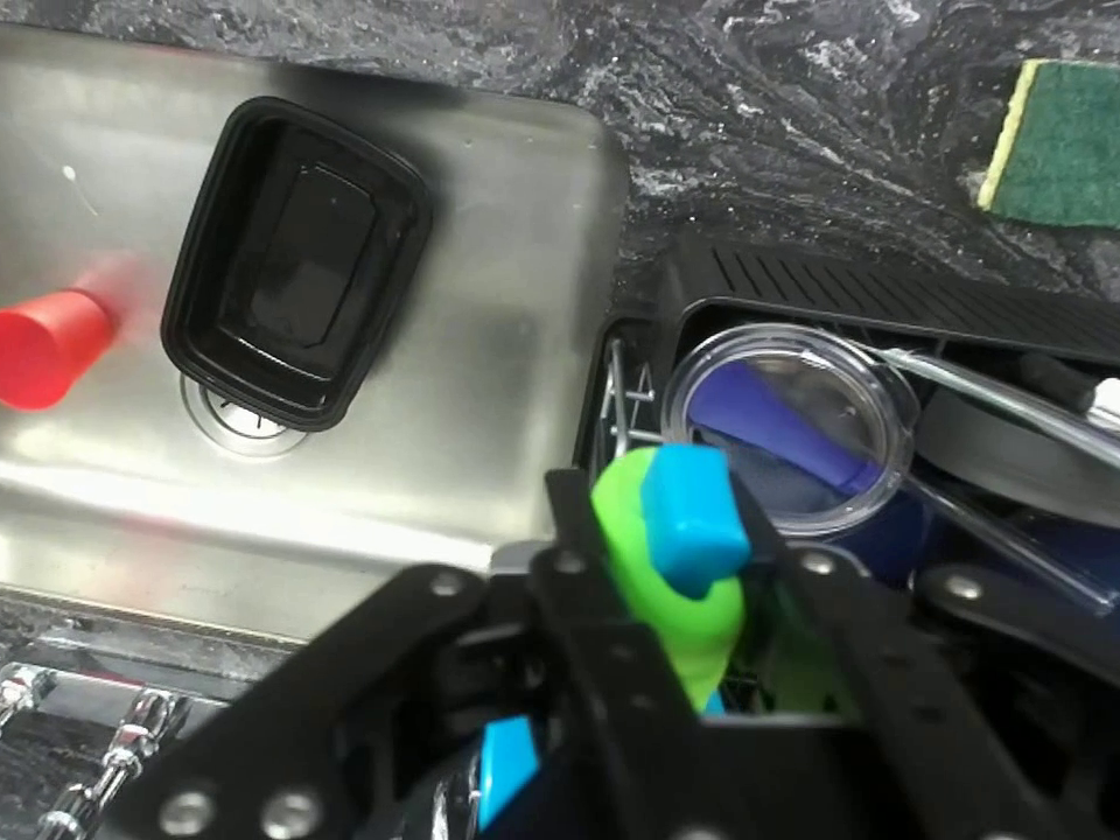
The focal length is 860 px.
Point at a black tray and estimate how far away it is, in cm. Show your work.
Location: (298, 263)
Endpoints: (188, 225), (401, 309)
Size in pixels = sqrt((401 - 188)^2 + (309 - 225)^2) = 229 px
Real size: about 16.0 cm
Distance = focal length * real size / size in pixels = 860 * 16.0 / 229 = 60.1 cm
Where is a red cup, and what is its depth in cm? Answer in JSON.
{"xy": [42, 349], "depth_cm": 62.4}
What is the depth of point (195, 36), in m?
0.45
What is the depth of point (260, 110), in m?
0.56
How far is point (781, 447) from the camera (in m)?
0.32
